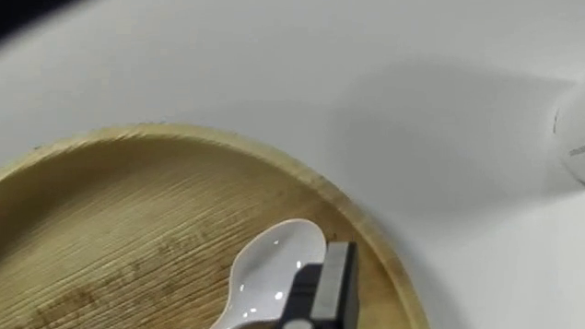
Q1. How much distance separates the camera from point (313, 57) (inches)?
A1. Looks like 12.9 inches.

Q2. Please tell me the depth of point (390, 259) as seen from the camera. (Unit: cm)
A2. Its depth is about 28.0 centimeters.

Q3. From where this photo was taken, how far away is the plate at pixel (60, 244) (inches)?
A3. About 12.7 inches from the camera.

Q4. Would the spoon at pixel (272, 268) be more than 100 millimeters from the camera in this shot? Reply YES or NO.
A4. YES

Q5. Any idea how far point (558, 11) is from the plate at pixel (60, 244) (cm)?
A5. Roughly 27.7 centimeters.

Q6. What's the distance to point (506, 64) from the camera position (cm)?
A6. Estimated at 31.9 centimeters.

